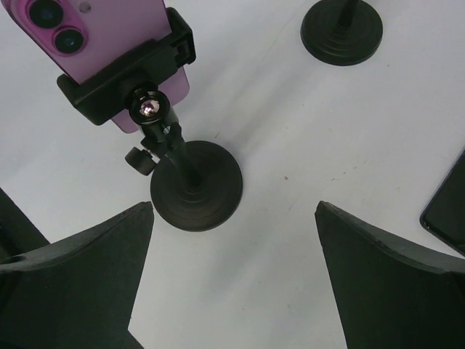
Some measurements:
1. Say the small stand seen at (341, 32) is blown leftward. Does it drift toward the edge or the middle of the image?
(a) the edge
(b) the middle
b
2. Is it untrue that the purple phone seen at (83, 34) is not left of the black phone seen at (443, 218)?
(a) no
(b) yes
b
3. To lose sight of the small stand seen at (341, 32) as quickly as possible by panning, which way should the camera go, left or right?
(a) right
(b) left
b
4. If a photographer sorted just the purple phone seen at (83, 34) and the black phone seen at (443, 218) into near and far layers, would the purple phone seen at (83, 34) go in the background or the foreground?
(a) the background
(b) the foreground
b
5. If the purple phone seen at (83, 34) should be pushed toward the black phone seen at (443, 218), do the fingers go on its right or left side in the camera image?
(a) left
(b) right
a
